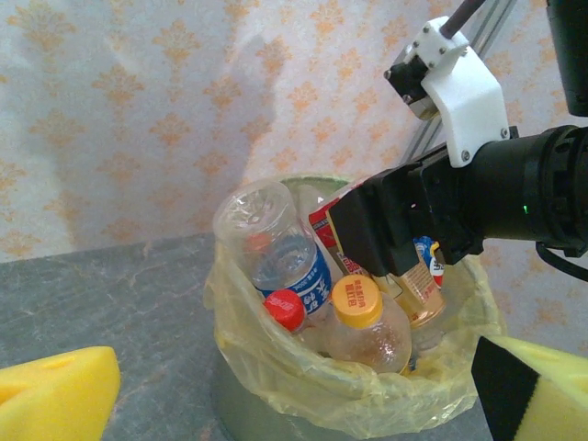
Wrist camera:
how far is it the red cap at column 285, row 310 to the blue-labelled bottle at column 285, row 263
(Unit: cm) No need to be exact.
roughly 4 cm
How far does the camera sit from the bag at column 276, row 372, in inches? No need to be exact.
It's roughly 11 in from the lens.
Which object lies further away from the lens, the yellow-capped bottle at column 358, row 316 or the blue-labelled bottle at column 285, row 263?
The blue-labelled bottle is more distant.
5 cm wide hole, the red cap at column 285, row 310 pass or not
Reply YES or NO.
YES
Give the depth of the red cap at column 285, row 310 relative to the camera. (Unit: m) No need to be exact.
The depth is 0.27 m.
